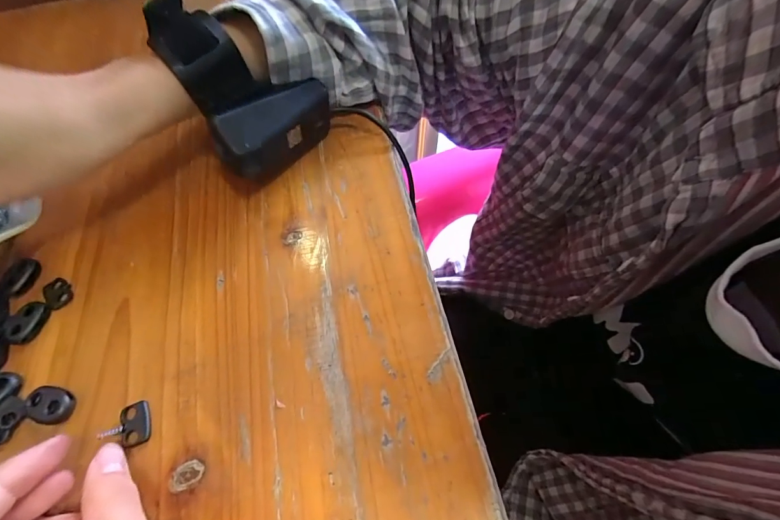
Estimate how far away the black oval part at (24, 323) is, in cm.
18.7
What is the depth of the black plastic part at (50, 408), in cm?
16.7
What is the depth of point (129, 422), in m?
0.16
